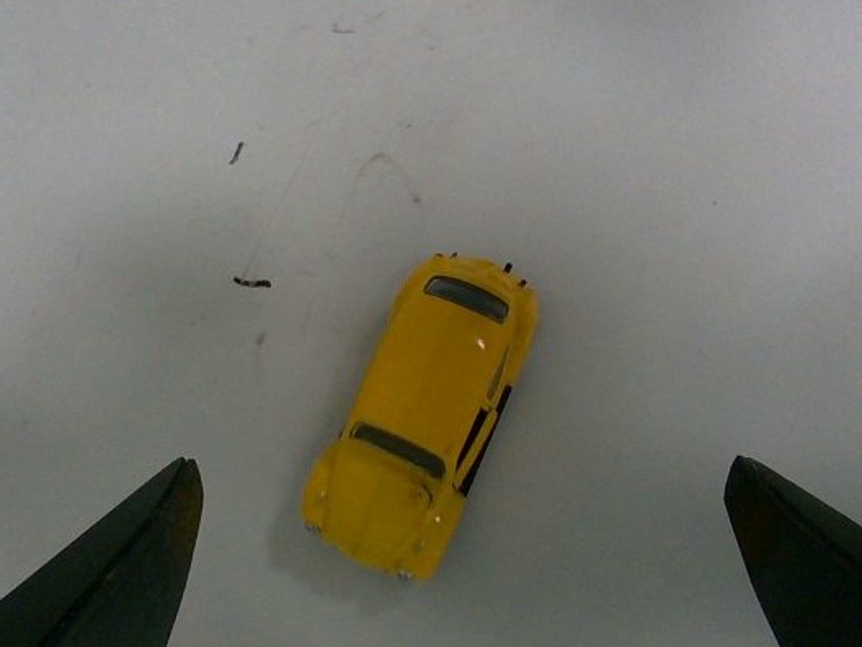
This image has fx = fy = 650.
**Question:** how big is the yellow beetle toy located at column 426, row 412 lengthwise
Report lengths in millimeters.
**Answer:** 95 millimeters.

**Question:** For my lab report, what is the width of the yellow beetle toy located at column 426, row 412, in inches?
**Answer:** 1.6 inches.

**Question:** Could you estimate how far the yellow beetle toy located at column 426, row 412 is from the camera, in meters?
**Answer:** 0.174 meters.

